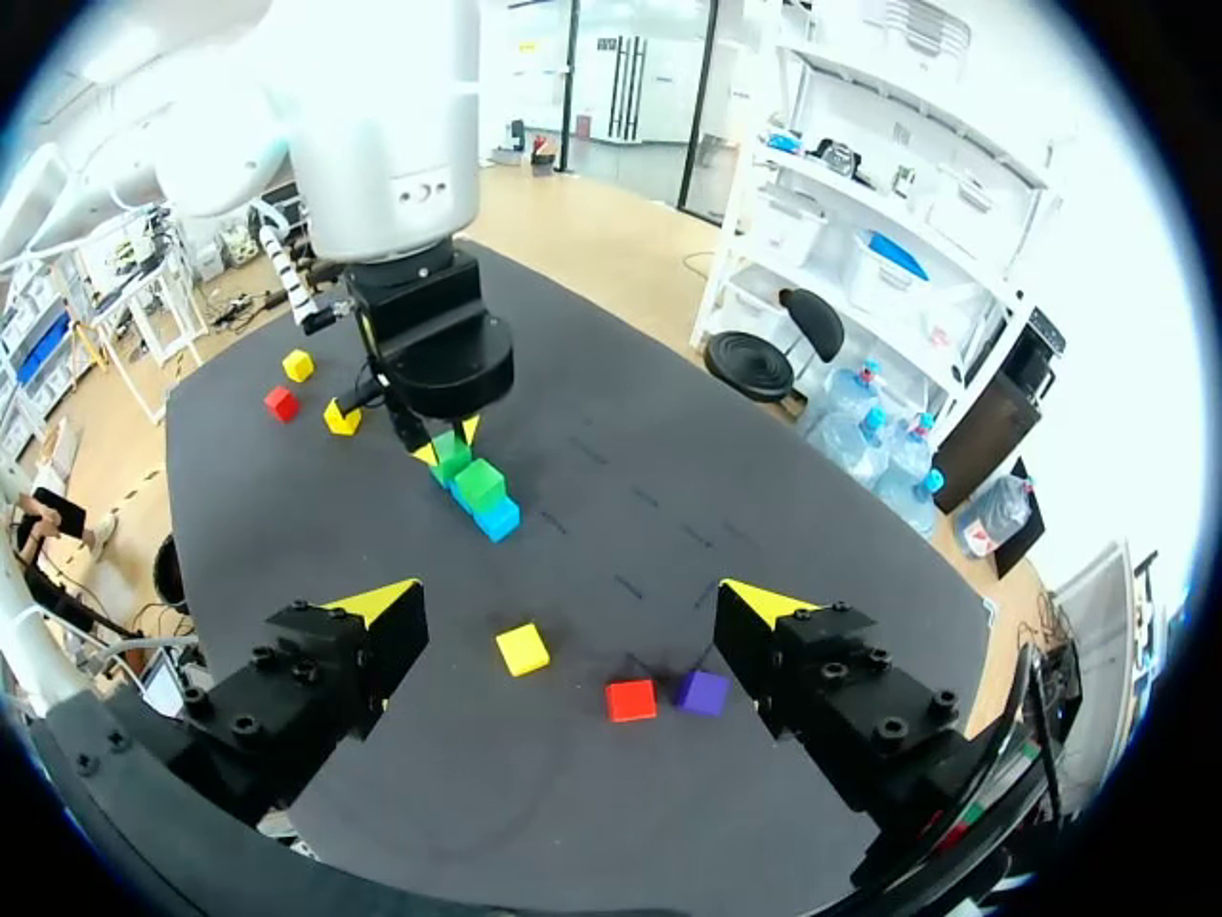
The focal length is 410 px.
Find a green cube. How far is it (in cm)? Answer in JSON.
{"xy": [482, 486], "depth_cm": 31.6}
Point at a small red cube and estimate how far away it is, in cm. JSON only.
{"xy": [631, 698], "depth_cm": 24.5}
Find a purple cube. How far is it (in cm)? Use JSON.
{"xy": [701, 692], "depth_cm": 24.9}
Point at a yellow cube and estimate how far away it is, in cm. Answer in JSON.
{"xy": [524, 650], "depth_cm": 26.3}
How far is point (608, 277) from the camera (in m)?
2.153
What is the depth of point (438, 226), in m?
0.158
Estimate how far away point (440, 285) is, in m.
0.194
